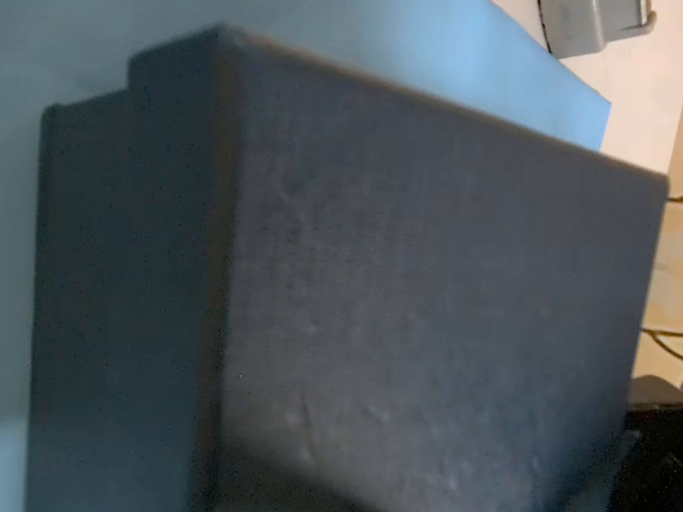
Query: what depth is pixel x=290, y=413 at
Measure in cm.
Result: 7.4 cm
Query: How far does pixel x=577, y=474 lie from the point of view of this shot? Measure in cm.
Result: 14.0 cm
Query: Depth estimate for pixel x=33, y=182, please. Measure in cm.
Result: 10.9 cm
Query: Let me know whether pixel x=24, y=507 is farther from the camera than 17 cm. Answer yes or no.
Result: no
